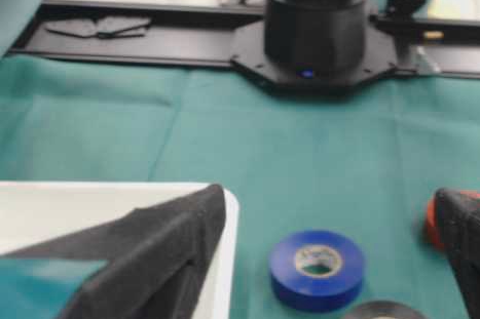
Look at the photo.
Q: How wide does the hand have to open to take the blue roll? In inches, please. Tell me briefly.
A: 2.8 in wide.
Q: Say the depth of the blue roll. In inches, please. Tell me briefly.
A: Depth: 21.0 in.
